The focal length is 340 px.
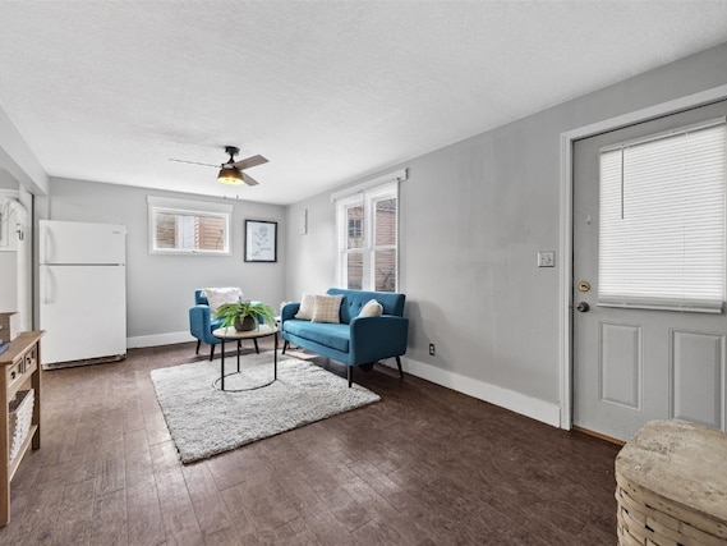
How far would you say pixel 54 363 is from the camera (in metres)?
3.75

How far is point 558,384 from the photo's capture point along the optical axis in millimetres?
2603

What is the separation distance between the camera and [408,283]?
3815mm

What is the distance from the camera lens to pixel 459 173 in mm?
3289

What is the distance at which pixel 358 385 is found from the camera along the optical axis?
3.34 meters

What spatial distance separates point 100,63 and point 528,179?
3.00 metres

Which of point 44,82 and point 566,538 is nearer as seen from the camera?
point 566,538

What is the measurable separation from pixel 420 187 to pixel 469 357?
1781mm

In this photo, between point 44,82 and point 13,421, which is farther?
point 44,82

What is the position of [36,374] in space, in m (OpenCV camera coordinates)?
(-2.15, 0.66, 2.16)

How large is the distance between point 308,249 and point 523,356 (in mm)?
3645

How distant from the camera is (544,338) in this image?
2.69 m

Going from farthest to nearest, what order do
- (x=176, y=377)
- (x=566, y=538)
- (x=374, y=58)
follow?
1. (x=176, y=377)
2. (x=374, y=58)
3. (x=566, y=538)

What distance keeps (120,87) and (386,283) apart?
3.09 metres

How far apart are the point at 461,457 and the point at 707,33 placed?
2665mm

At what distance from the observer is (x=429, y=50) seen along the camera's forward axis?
1914mm

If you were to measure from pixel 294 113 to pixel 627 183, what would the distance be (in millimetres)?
2368

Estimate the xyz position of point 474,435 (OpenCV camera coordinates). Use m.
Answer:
(0.77, 1.13, 2.44)

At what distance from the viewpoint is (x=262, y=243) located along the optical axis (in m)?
5.94

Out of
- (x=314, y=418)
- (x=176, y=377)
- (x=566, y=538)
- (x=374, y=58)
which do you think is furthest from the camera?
(x=176, y=377)

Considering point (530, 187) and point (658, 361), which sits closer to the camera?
point (658, 361)

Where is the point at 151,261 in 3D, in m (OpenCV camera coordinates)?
(-3.12, -0.17, 4.91)

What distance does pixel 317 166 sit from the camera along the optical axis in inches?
157
